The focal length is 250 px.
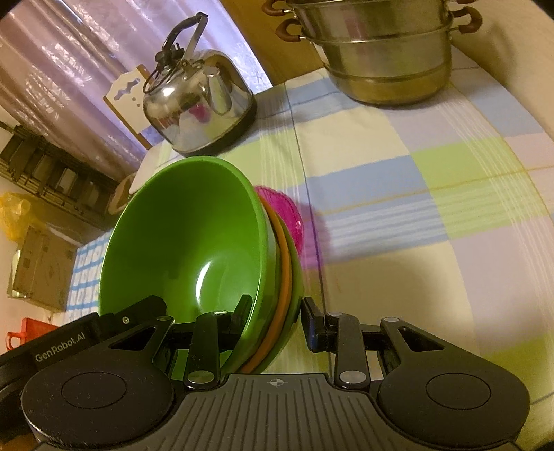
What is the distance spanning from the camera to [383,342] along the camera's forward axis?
8.0cm

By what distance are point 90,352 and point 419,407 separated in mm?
88

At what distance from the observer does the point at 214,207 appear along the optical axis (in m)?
0.172

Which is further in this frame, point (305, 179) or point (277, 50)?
point (277, 50)

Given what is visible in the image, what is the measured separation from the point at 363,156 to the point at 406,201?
10.6 cm

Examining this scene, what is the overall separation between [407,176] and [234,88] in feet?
1.216

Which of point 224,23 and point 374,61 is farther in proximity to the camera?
point 224,23

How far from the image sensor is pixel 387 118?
15.18 inches

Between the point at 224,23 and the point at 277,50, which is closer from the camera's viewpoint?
the point at 277,50

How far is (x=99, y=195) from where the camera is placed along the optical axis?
6.325 ft

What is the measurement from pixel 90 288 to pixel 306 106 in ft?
4.261

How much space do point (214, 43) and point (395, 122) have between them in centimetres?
126.7

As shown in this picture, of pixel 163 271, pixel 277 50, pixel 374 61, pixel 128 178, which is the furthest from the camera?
pixel 128 178

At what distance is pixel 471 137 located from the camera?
29.8 cm

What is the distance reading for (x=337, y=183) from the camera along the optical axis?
375mm

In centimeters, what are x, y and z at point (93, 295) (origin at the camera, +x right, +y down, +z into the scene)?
(-90.2, 27.7, 104.2)

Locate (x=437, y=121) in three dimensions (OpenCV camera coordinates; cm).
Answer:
(27.2, -19.7, 33.8)

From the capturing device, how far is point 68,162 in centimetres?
164.2

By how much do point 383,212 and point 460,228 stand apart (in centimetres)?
10.7

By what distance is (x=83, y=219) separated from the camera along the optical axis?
168.9 centimetres

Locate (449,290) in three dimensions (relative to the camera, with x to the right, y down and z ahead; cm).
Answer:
(19.8, 5.8, 24.2)

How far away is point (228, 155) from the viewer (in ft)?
1.711

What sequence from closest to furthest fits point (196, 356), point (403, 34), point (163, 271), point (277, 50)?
1. point (196, 356)
2. point (163, 271)
3. point (403, 34)
4. point (277, 50)
